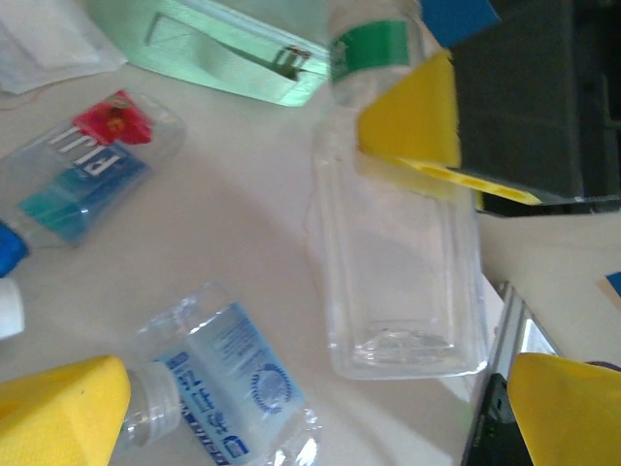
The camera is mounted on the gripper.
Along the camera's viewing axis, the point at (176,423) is 203 mm out.
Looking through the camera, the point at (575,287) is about 600 mm away.
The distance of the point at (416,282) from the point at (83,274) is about 213 mm.
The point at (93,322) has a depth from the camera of 236 mm.
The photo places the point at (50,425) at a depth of 69 mm.
